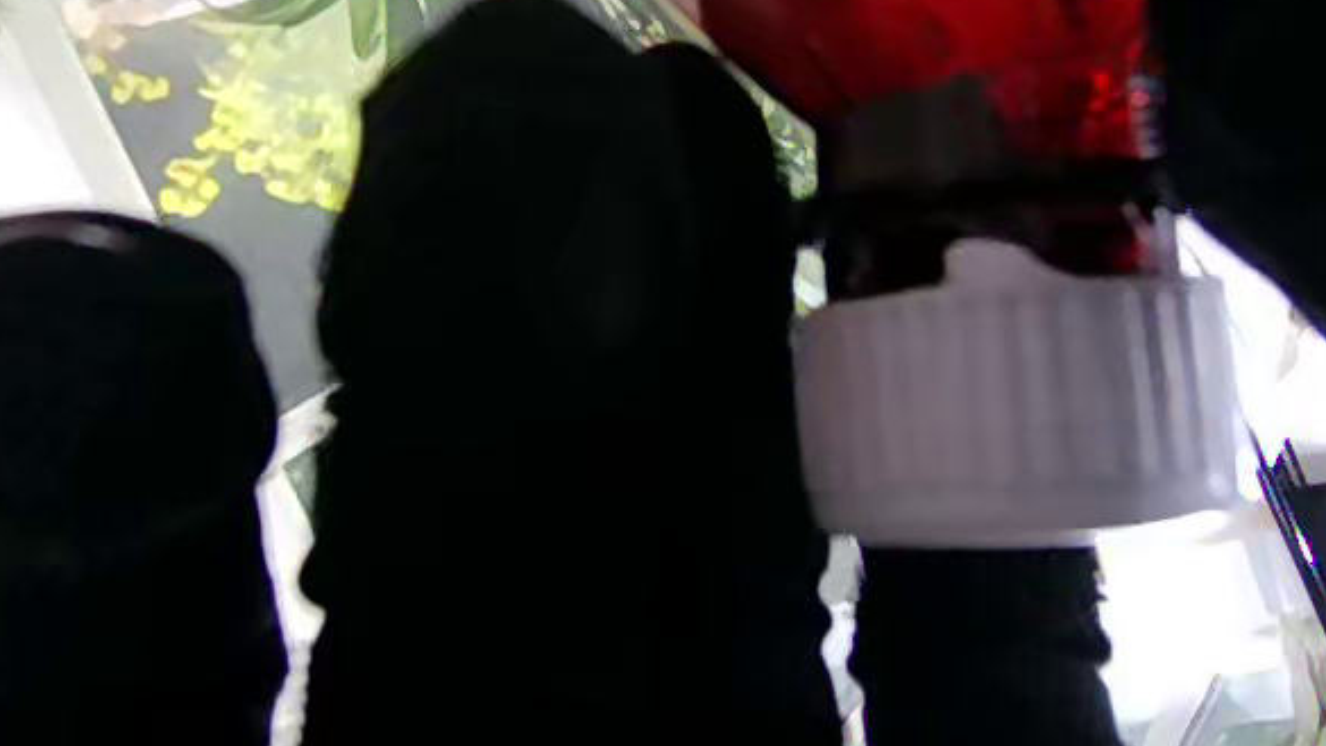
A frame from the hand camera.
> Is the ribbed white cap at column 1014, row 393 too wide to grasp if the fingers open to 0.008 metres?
Yes.
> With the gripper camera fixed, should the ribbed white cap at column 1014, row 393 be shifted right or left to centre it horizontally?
Left.
